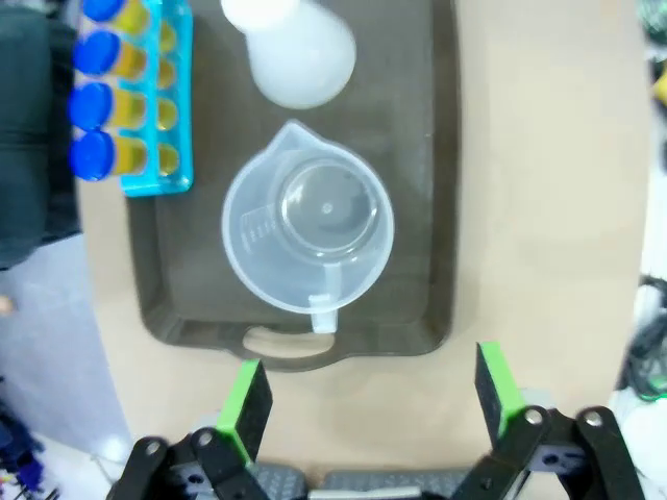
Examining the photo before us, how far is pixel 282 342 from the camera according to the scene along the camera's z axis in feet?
1.150

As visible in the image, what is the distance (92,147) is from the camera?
20.5cm

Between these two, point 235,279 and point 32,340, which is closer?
point 235,279

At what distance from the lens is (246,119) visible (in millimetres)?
302

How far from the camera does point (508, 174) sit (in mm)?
298

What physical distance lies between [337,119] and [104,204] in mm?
250

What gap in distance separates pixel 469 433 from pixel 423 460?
0.201 ft

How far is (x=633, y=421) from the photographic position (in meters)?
0.474

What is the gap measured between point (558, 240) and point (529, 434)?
28.0 cm

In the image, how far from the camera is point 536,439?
7.9 cm

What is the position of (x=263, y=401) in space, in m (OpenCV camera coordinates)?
(-0.027, 0.053, 0.130)

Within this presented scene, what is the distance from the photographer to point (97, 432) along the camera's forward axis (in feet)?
5.281

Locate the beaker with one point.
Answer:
(310,232)

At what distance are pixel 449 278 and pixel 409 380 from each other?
0.119 m

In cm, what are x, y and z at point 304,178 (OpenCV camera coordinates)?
(-2.6, -6.4, 31.0)

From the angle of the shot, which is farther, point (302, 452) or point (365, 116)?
point (302, 452)

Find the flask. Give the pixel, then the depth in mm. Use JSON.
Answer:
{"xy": [293, 47], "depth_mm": 200}

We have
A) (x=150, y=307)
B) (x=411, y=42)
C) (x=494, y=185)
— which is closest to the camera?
(x=411, y=42)

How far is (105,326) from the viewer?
0.373 metres
